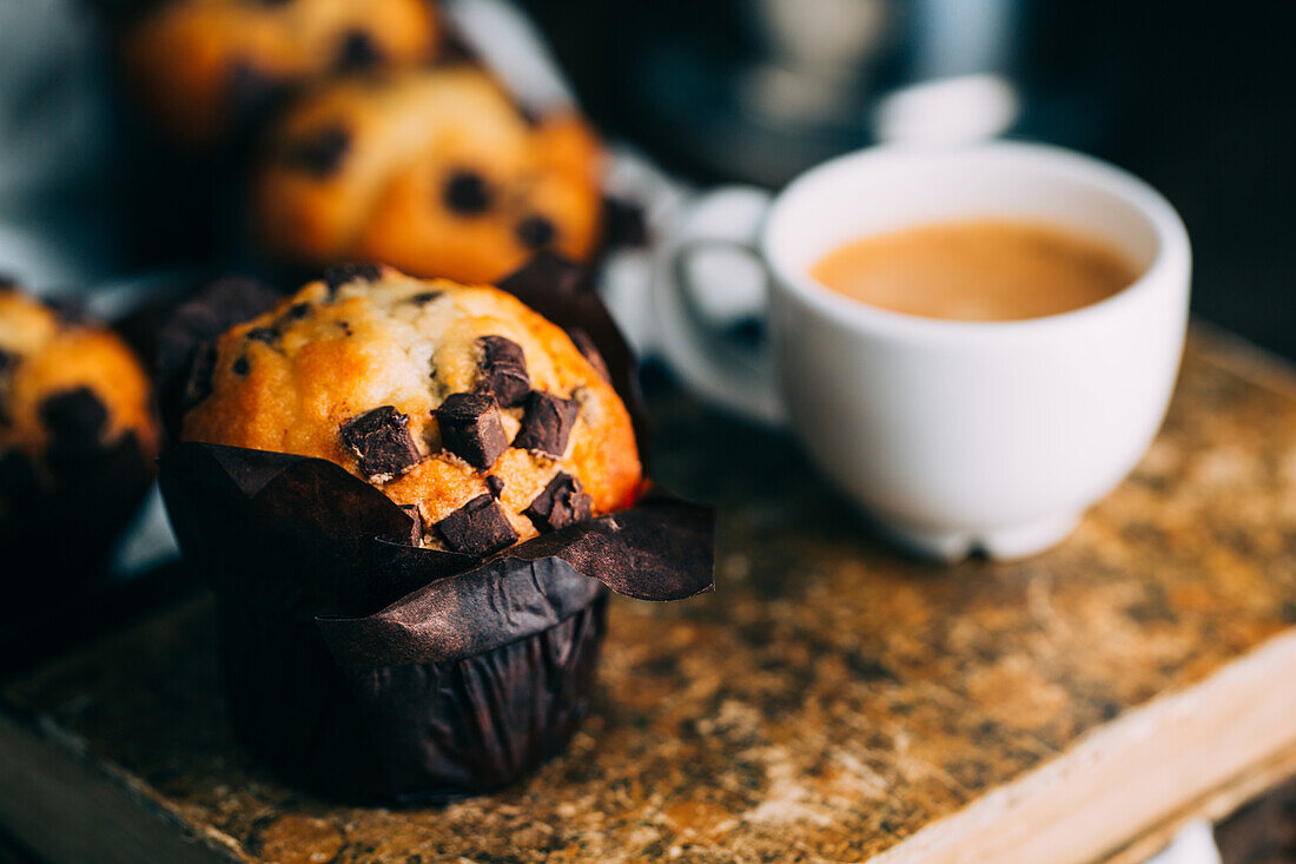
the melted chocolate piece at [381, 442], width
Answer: 12 millimeters.
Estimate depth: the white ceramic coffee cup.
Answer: 359 millimeters.
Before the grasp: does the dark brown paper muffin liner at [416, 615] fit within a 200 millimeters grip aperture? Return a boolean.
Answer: True
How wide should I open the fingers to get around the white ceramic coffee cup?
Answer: 85 millimeters.
